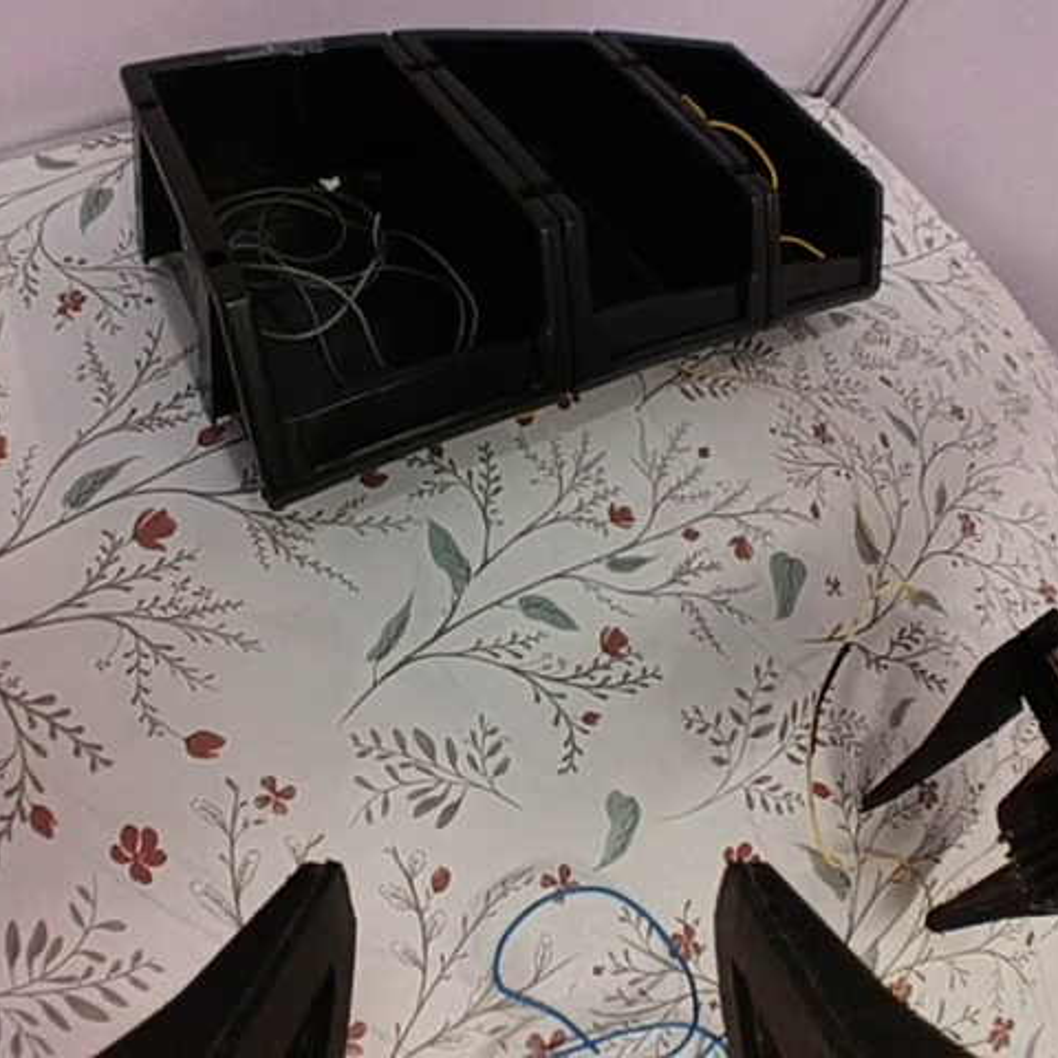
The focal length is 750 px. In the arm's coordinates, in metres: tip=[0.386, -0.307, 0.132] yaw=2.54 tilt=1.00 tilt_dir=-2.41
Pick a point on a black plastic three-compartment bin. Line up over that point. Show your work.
Black plastic three-compartment bin: pixel (523, 203)
Going straight down, the gripper lands at: (386, 900)
Error right in the picture ~ 0.013 m
Error up in the picture ~ 0.214 m
Picture right, in the arm's axes = (cos(yaw), sin(yaw)) = (cos(2.54), sin(2.54)) = (-0.824, 0.566)
Picture up, in the arm's axes = (-sin(yaw), cos(yaw)) = (-0.566, -0.824)
Move = error right * picture right + error up * picture up = 0.013 * (-0.824, 0.566) + 0.214 * (-0.566, -0.824) = (-0.132, -0.169) m
New position = tip + move = (0.386, -0.307) + (-0.132, -0.169) = (0.254, -0.476) m
Length of the move = sqrt((-0.132)**2 + (-0.169)**2) = 0.214 m
Lined up before moving (within 0.02 m)? 0.214 >= 0.02, so no
